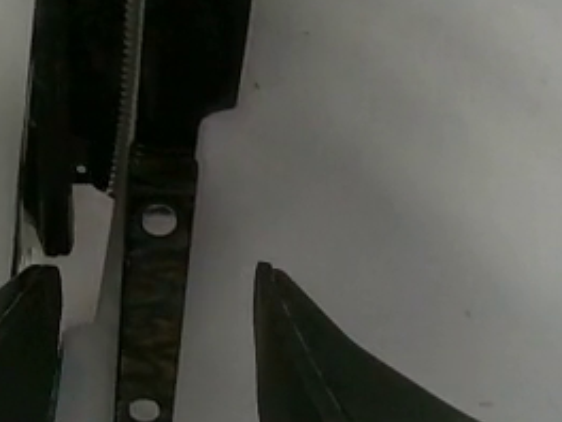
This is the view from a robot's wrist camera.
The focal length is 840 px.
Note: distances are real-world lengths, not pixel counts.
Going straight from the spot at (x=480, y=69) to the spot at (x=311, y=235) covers 4cm.
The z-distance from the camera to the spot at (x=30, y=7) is 13cm.
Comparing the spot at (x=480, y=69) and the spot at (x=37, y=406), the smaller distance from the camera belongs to the spot at (x=37, y=406).
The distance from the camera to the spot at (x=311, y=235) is 16cm.
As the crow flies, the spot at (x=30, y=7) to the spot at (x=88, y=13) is 1cm.
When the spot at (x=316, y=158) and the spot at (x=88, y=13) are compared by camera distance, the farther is the spot at (x=316, y=158).
